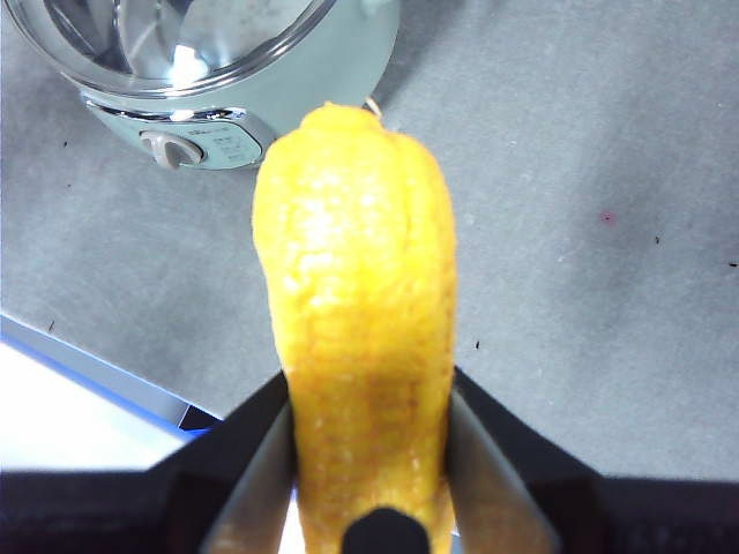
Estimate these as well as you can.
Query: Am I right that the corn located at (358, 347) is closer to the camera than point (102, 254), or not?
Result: yes
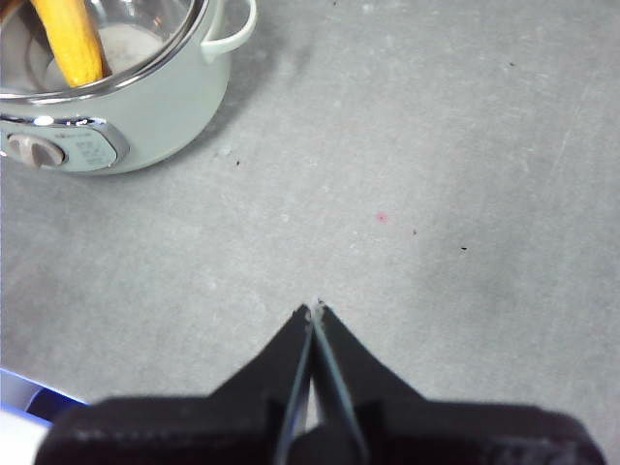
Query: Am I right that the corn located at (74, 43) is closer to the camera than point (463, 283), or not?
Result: yes
